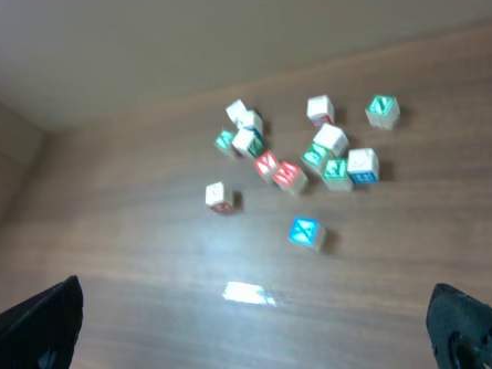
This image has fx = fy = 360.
Query: Not the length, the width: how wide is the blue-marked cube @ [306, 235]?
Result: 41 millimeters.
